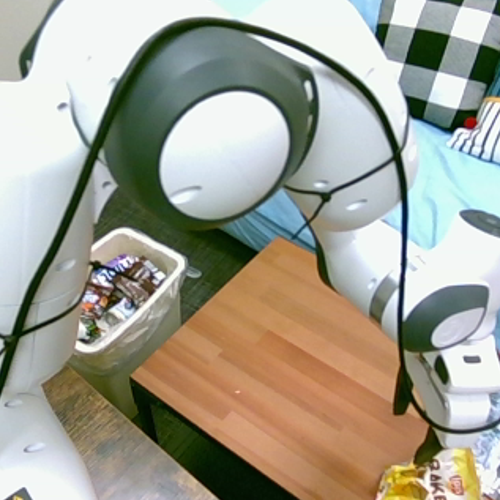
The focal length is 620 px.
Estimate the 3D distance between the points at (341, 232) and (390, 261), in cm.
6.4
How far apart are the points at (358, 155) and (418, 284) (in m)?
0.212
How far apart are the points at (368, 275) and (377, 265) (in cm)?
1.4
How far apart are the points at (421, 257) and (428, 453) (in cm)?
30.3
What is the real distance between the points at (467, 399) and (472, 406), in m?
0.009
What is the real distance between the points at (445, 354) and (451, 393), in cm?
4.3
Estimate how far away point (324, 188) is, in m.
0.441
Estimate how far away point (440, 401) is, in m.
0.715
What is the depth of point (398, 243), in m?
0.638
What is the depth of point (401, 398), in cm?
85.7
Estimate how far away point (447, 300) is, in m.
0.594
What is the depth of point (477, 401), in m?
0.675
